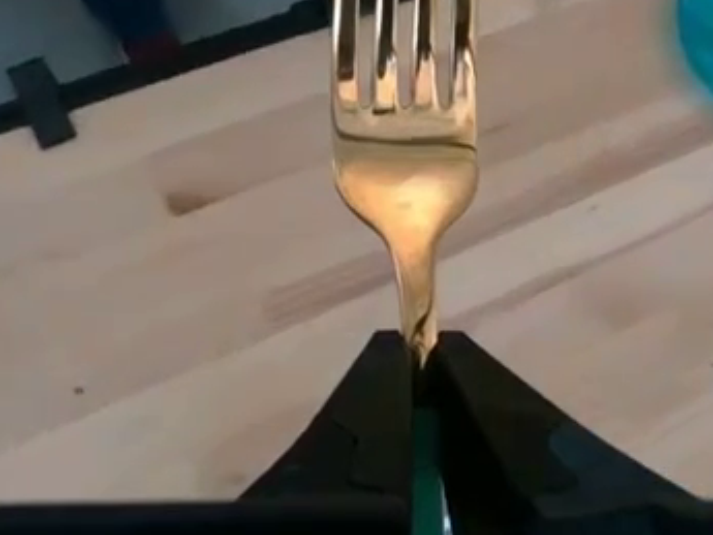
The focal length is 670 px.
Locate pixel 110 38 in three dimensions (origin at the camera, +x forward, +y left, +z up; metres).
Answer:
(1.293, 0.486, 0.453)

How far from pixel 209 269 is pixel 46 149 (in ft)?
0.424

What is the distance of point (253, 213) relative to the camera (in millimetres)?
436

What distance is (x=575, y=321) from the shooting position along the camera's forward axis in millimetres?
464

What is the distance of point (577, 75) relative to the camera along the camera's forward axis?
0.499 m

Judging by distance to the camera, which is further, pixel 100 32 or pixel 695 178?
pixel 100 32

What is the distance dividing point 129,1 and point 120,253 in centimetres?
94.6

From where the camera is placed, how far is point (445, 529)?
0.088 meters

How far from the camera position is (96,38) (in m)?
1.288

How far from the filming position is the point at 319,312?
43.3 centimetres

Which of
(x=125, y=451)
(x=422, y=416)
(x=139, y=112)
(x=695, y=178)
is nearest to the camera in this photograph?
(x=422, y=416)

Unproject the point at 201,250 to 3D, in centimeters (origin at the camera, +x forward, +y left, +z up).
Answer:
(42.6, 9.9, 1.1)

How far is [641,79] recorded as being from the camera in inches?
20.01

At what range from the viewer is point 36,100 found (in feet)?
1.363

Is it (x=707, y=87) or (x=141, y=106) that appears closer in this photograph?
(x=141, y=106)

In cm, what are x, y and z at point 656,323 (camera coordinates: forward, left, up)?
(47.4, -21.1, -3.9)

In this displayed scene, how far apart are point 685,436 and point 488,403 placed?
44.8 centimetres

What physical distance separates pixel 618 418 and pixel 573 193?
0.159 metres

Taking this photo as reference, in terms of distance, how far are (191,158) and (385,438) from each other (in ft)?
1.286

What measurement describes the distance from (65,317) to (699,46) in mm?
504

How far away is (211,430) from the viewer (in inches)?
16.10

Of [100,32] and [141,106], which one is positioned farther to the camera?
[100,32]

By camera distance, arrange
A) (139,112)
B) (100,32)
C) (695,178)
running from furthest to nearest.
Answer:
(100,32) > (695,178) > (139,112)
